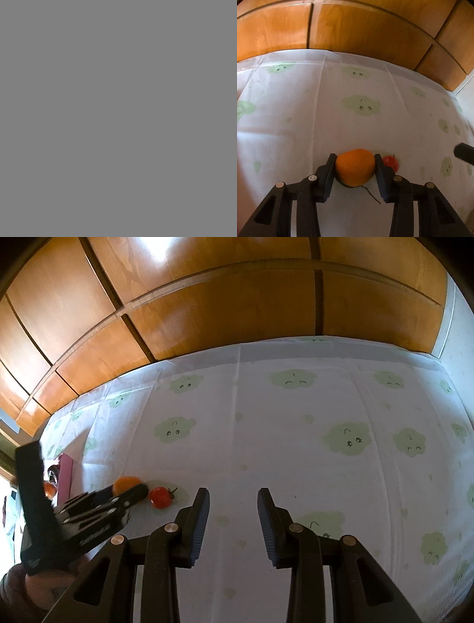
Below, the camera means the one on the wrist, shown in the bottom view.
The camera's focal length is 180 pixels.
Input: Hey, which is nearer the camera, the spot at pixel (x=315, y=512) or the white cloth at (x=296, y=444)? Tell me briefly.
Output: The spot at pixel (x=315, y=512), I think.
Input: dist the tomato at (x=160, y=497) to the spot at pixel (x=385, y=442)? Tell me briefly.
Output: Around 278mm.
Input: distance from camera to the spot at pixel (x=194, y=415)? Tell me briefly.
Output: About 255mm.
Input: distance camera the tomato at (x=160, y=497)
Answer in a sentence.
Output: It's about 185mm away.
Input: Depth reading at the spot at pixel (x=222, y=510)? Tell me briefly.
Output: Maybe 182mm.
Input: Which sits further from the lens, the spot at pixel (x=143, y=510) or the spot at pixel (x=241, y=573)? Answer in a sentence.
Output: It would be the spot at pixel (x=143, y=510).
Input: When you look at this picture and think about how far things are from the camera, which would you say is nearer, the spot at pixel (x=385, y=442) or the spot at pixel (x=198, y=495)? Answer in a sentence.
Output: The spot at pixel (x=198, y=495) is nearer the lens.
